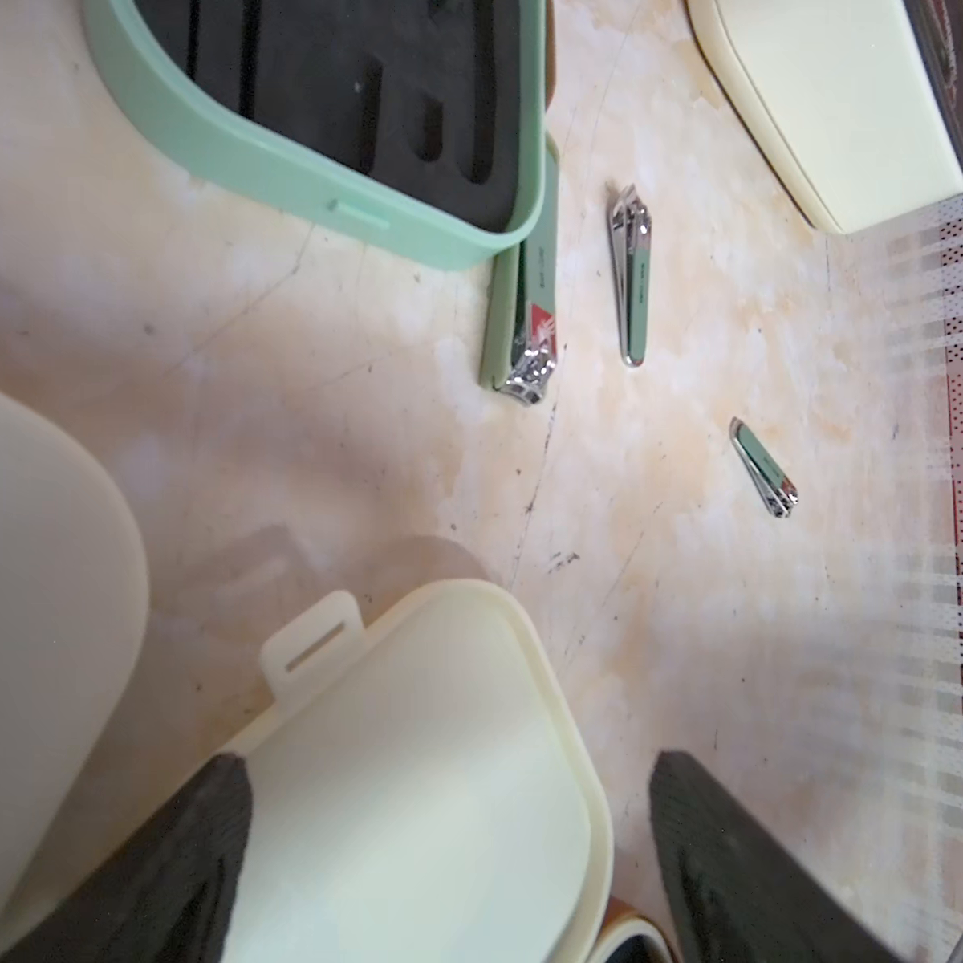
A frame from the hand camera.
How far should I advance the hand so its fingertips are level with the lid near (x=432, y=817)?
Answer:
1.6 centimeters along the approach axis.
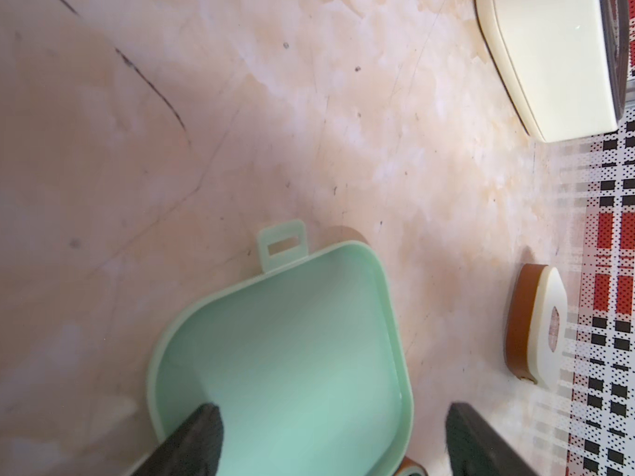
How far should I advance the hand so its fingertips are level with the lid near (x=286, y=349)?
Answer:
2.9 centimeters along the approach axis.
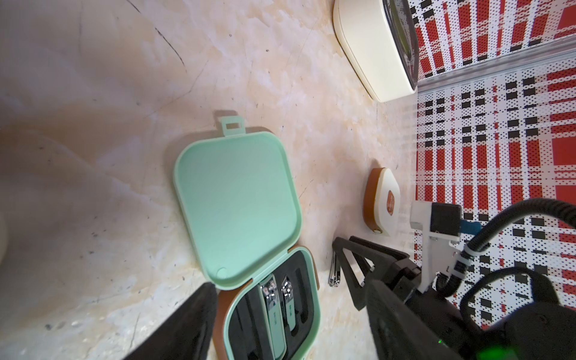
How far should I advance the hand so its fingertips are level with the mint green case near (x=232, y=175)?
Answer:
8.6 centimeters along the approach axis.
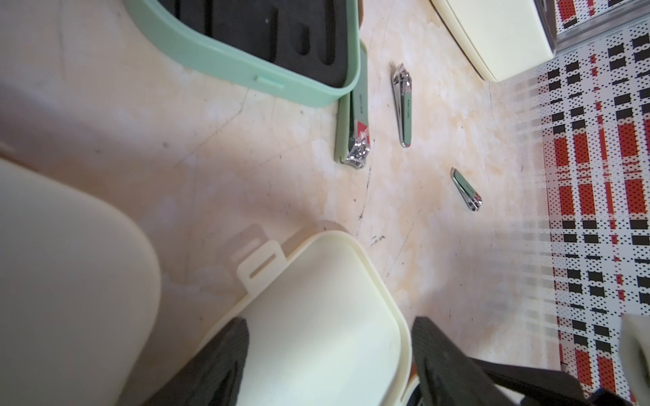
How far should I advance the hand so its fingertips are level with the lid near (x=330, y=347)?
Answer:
1.5 centimeters along the approach axis.
